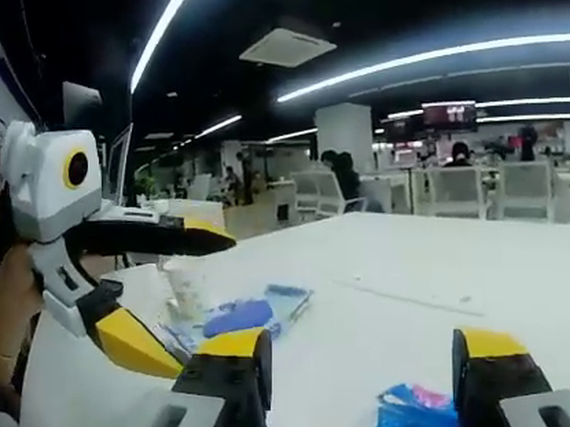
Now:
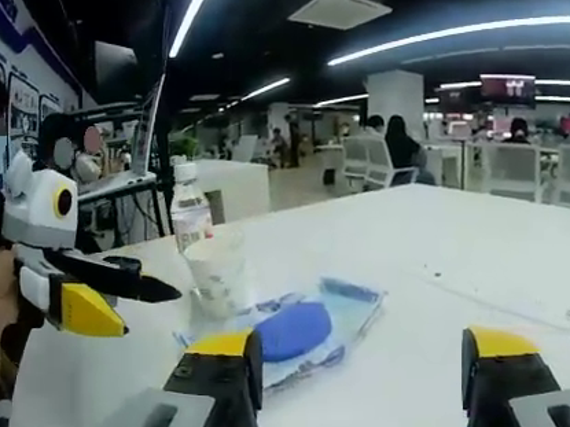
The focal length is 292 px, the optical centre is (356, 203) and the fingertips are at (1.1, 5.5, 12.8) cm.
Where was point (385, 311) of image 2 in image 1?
[315, 305]
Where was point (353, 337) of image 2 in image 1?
[287, 319]
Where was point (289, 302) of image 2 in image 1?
[242, 302]
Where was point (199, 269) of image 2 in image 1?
[176, 277]
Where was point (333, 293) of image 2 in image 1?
[274, 293]
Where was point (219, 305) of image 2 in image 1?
[189, 306]
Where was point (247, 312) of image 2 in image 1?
[211, 311]
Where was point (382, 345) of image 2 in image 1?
[319, 338]
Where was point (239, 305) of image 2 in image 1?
[205, 306]
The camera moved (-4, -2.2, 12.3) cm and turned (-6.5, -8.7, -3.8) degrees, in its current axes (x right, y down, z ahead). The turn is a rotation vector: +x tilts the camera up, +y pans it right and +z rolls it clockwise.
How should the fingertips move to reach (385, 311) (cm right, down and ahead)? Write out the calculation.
In image 1: (315, 305)
Lens distortion: small
Corrected for the turn = (315, 305) rotated by (6.5, 8.7, 3.8) degrees = (355, 267)
Parallax in y = 267 − 311 = -44 px
Pixels from centre = 267 − 203 = 64 px
Depth = (focal length × move down − pixels from centre × move ahead) ÷ parallax = (292 × (-2.2) − 64 × 12.3) ÷ (-44) = (-642.4 − 787.2) ÷ (-44) = -1429.6 ÷ (-44) = 32.5 cm
Right of the camera ≈ 3.4 cm
Down from the camera ≈ 12.7 cm
Offset = (right, down, depth) − fingertips = (3.4, 12.7, 32.5) − (1.1, 5.5, 12.8) = (2.3, 7.2, 19.7) cm
Between the fingers? no
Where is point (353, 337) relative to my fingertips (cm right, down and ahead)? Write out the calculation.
In image 1: (287, 319)
Lens distortion: small
Corrected for the turn = (287, 319) rotated by (6.5, 8.7, 3.8) degrees = (328, 277)
Parallax in y = 277 − 337 = -60 px
Pixels from centre = 277 − 203 = 74 px
Depth = (focal length × move down − pixels from centre × move ahead) ÷ parallax = (292 × (-2.2) − 74 × 12.3) ÷ (-60) = (-642.4 − 910.2) ÷ (-60) = -1552.6 ÷ (-60) = 25.9 cm
Right of the camera ≈ -0.3 cm
Down from the camera ≈ 12.8 cm
Offset = (right, down, depth) − fingertips = (-0.3, 12.8, 25.9) − (1.1, 5.5, 12.8) = (-1.4, 7.3, 13.1) cm
Between the fingers? no
